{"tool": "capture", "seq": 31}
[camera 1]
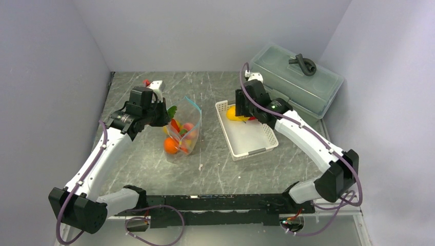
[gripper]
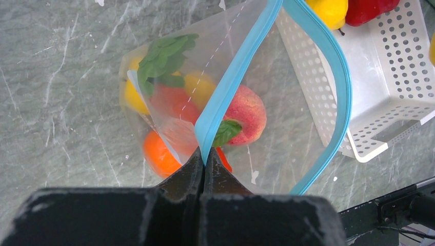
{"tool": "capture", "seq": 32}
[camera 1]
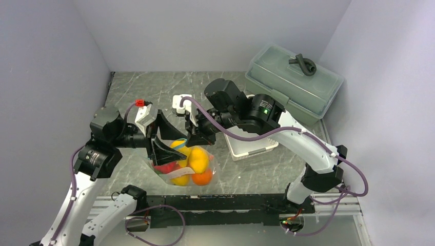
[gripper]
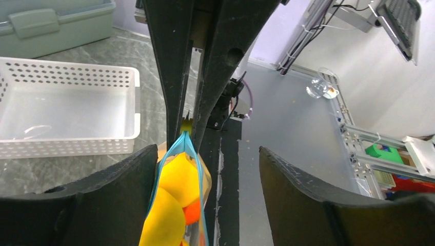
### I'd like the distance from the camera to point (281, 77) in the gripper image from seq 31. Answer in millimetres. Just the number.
389

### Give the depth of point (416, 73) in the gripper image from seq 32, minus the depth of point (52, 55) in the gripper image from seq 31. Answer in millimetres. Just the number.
794

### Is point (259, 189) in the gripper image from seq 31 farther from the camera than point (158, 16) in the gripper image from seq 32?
yes

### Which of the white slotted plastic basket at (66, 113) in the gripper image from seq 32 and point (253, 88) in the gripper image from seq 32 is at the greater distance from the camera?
point (253, 88) in the gripper image from seq 32

